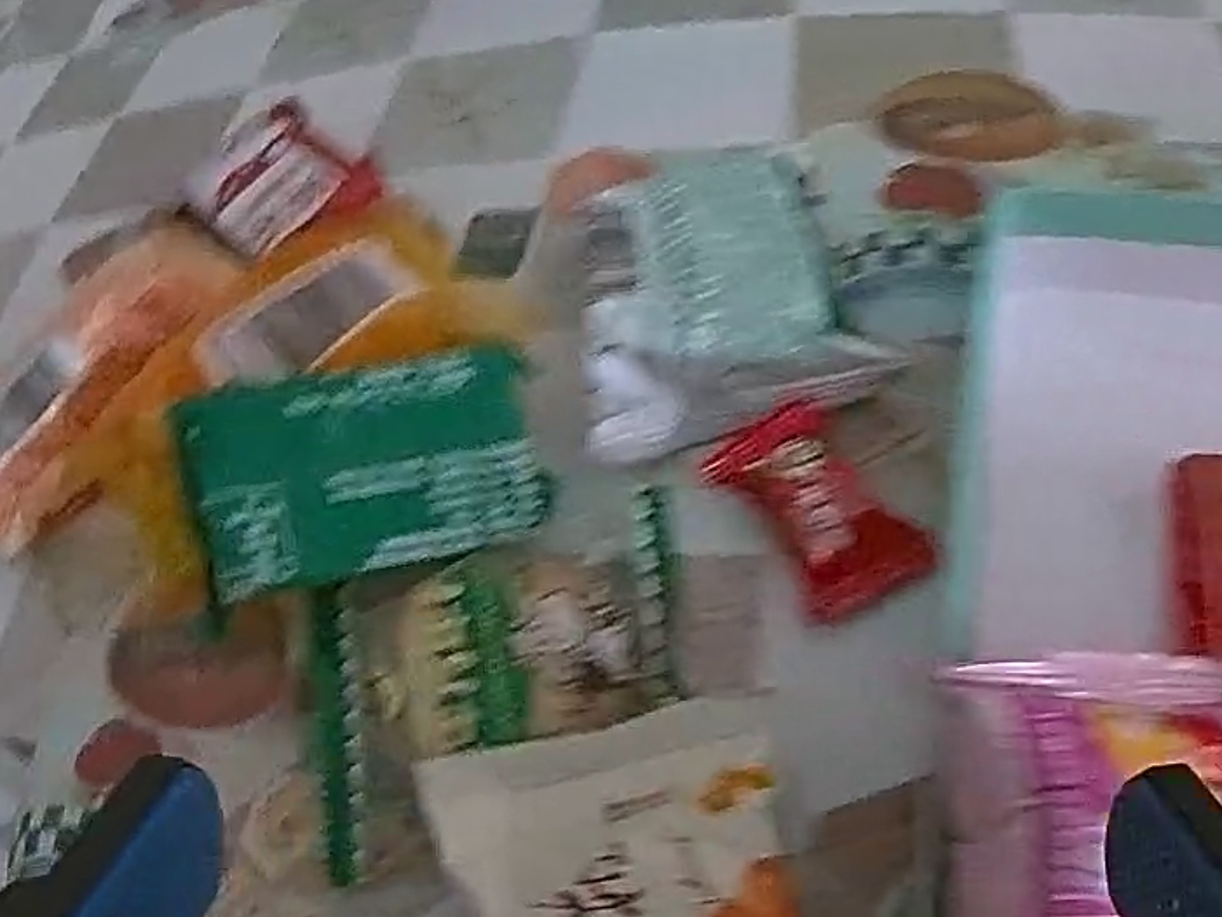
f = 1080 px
Which side edge of the image, right or left, would the green pack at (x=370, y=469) reach if pushed sideways along the longest route out?
Right
Mirror this picture across its horizontal midline: is the green pack now left or right of centre?
Left
